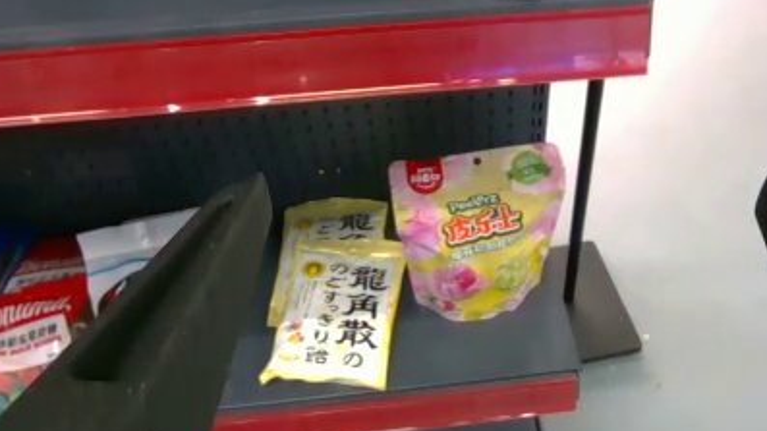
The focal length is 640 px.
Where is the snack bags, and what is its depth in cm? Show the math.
Location: (339, 316)
Edge pixels: (287, 306), (392, 322)
Size in pixels = sqrt((392 - 287)^2 + (322 - 306)^2) = 106 px
True size: about 12.0 cm
Distance from the camera = focal length * true size / size in pixels = 640 * 12.0 / 106 = 72.5 cm
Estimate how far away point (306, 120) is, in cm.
77.8
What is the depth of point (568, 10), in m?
0.365
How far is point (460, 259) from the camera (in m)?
0.669
